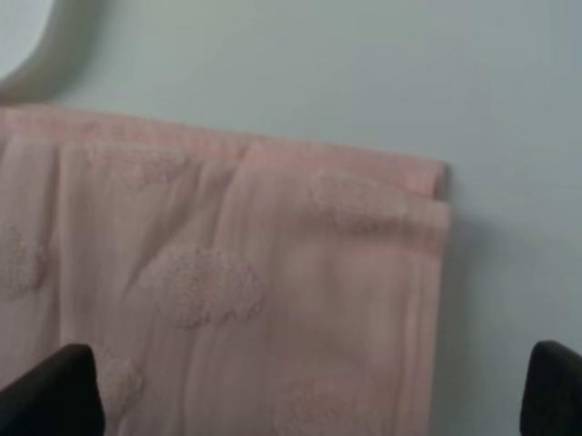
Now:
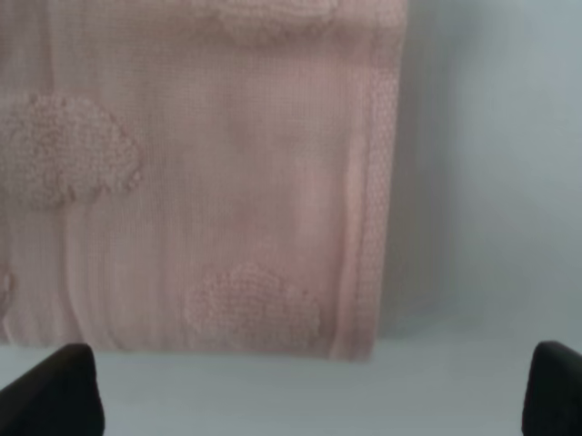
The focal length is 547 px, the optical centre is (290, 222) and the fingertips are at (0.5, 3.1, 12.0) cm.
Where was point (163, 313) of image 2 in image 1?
[259, 420]
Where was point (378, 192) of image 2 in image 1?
[427, 335]
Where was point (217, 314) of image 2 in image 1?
[300, 422]
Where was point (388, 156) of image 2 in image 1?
[434, 311]
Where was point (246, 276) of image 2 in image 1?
[326, 392]
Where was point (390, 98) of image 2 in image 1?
[436, 274]
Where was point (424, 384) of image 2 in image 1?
out of view
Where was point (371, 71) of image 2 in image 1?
[425, 255]
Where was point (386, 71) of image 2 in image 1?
[434, 256]
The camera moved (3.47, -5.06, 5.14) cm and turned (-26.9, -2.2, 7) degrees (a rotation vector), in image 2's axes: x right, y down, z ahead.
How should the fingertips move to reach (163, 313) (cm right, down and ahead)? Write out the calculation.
Same point in image 1: (259, 420)
Lens distortion: small
Without the rotation = (259, 420) rotated by (26.9, 2.2, -7) degrees = (289, 156)
Parallax in y = 156 − 313 = -157 px
Pixels from centre = 156 − 222 = -66 px
Depth = (focal length × move down − pixels from centre × move ahead) / parallax = (547 × (-5.06) − (-66) × 5.14) / (-157) = (-2767.82 − (-339.24)) / (-157) = -2428.58 / (-157) = 15.5 cm
Right of the camera = (x − centre x) × depth / focal length = (163 − 290) × 15.5 / 547 = -3.6 cm
Down from the camera = (y − centre y) × depth / focal length = (313 − 222) × 15.5 / 547 = 2.6 cm
Offset = (right, down, depth) − fingertips = (-3.6, 2.6, 15.5) − (0.5, 3.1, 12.0) = (-4.1, -0.5, 3.5) cm
Is that point where the fingertips would close? no
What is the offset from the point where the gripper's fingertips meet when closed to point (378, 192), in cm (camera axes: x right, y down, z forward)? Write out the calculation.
Same point in image 1: (427, 335)
Lens distortion: small
Without the rotation = (427, 335) rotated by (26.9, 2.2, -7) degrees = (450, 54)
Parallax in y = 54 − 192 = -138 px
Pixels from centre = 54 − 222 = -168 px
Depth = (focal length × move down − pixels from centre × move ahead) / parallax = (547 × (-5.06) − (-168) × 5.14) / (-138) = (-2767.82 − (-863.52)) / (-138) = -1904.3 / (-138) = 13.8 cm
Right of the camera = (x − centre x) × depth / focal length = (378 − 290) × 13.8 / 547 = 2.2 cm
Down from the camera = (y − centre y) × depth / focal length = (192 − 222) × 13.8 / 547 = -0.8 cm
Offset = (right, down, depth) − fingertips = (2.2, -0.8, 13.8) − (0.5, 3.1, 12.0) = (1.7, -3.9, 1.8) cm
Is that point where the fingertips would close? no
